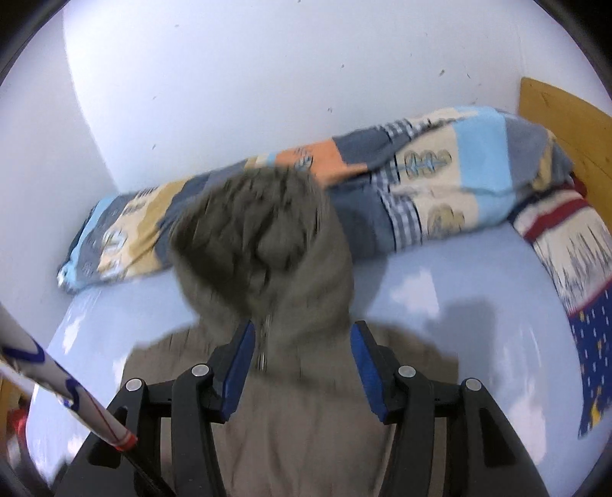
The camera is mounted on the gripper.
what depth is the hood at column 259, row 237 at
Tell me briefly.
=> 357 mm.
How far into the scene is point column 228, row 239, counting from the camera? Tell me briefly.
=> It's roughly 349 mm from the lens.
How far off is point column 296, row 311 from whoever took this picture? Tell me briefly.
=> Estimated at 307 mm.
Depth estimate for point column 474, row 268, please. Tell me briefly.
=> About 360 mm.
point column 254, row 124 further than 1000 mm from cam
=> No.
Not the pixel distance, the real one: how far is the hood at column 259, row 237 from point column 357, row 314? Tell me briefly.
=> That's roughly 196 mm.
